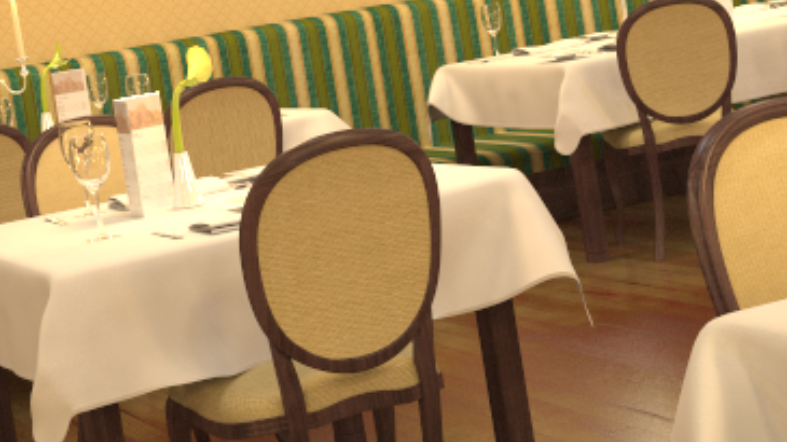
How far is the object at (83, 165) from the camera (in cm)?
464.9
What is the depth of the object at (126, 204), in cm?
472.2
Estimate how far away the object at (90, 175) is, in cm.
416.5
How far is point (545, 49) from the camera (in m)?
7.928
